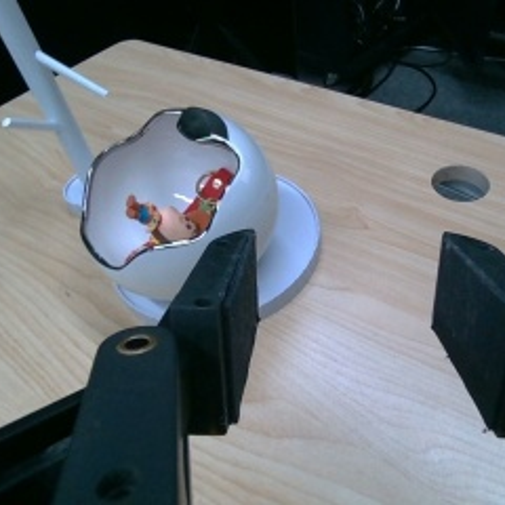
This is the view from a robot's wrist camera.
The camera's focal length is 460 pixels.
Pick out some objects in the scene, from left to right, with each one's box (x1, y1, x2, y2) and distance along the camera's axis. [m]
white round plate: [116, 177, 320, 324]; 0.344 m
small red figurine: [126, 168, 234, 263]; 0.303 m

